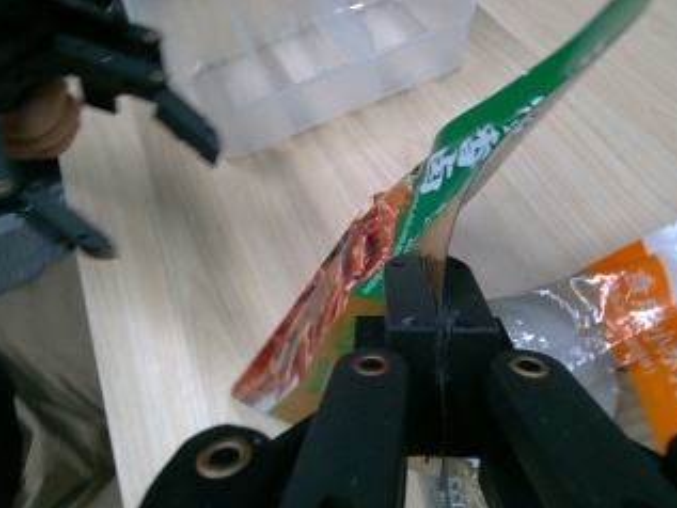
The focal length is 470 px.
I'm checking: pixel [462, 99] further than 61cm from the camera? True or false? False
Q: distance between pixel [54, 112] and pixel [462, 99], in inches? 11in
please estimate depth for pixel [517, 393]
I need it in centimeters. 6cm
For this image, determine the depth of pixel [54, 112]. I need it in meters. 0.25m
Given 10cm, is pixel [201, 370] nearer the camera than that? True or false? False
